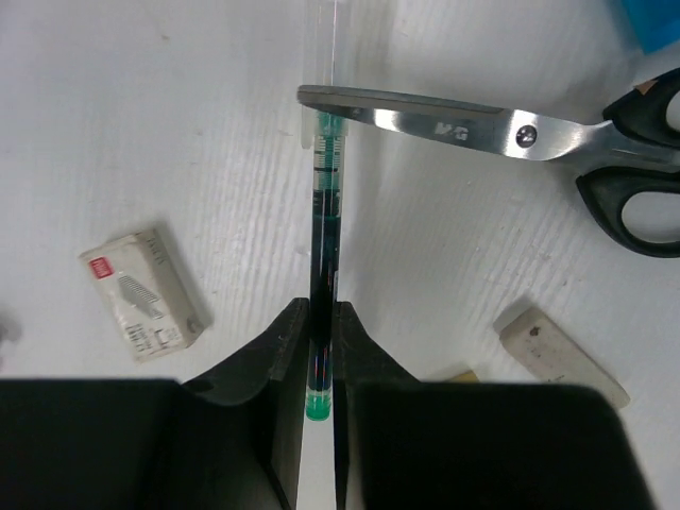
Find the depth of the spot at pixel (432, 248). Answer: Roughly 16.6 cm.
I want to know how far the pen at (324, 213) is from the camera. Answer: Close to 13.2 cm.
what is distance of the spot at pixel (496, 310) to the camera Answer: Estimated at 17.1 cm.
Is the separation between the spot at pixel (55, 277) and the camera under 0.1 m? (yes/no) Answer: No
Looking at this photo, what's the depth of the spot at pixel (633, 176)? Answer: That's 13.4 cm.
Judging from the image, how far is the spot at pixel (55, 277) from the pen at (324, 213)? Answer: Looks like 14.7 cm.
